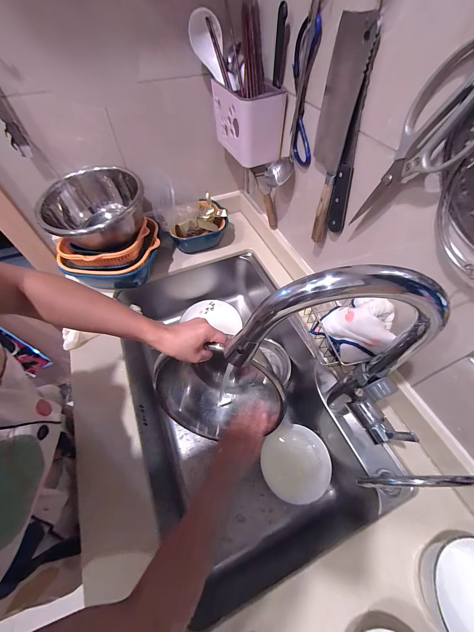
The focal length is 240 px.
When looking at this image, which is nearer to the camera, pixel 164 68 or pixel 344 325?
pixel 344 325

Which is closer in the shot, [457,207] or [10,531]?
[10,531]

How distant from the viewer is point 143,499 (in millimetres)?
403

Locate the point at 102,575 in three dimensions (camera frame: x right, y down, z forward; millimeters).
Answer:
(-188, 364, 343)

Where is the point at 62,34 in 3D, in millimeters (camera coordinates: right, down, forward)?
(-354, -571, 497)

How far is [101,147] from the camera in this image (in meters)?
0.594

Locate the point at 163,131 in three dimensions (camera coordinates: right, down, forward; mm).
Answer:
(-195, -492, 652)

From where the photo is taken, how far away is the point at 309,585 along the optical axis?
353 mm

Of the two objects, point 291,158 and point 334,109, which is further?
point 291,158

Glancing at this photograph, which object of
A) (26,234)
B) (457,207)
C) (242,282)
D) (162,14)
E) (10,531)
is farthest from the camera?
(242,282)

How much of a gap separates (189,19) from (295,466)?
94.1cm

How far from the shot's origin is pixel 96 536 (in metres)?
0.362

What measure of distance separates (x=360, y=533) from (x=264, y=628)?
0.181m

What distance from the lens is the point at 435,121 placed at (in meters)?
0.269

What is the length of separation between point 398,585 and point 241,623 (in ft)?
0.742

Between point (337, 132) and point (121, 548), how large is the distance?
2.425 feet

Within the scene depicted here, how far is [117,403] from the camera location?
486 mm

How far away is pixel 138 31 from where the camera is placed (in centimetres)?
49.5

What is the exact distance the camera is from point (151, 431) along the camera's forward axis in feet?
2.106

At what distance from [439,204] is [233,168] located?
0.606 m

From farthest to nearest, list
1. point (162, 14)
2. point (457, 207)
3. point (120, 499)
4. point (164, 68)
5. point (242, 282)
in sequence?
1. point (242, 282)
2. point (164, 68)
3. point (162, 14)
4. point (120, 499)
5. point (457, 207)

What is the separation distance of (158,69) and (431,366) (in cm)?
80.2

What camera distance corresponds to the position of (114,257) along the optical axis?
0.557 meters
